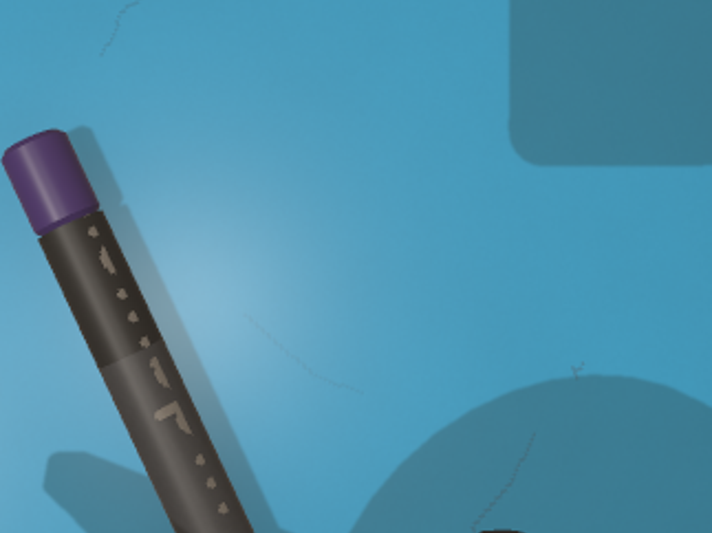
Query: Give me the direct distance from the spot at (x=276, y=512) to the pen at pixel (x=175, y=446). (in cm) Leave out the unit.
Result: 2.3
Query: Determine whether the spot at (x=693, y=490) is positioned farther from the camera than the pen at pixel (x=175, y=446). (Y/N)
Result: Y
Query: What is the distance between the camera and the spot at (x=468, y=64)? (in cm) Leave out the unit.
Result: 15.9
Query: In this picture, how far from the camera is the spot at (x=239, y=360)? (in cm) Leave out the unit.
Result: 15.2
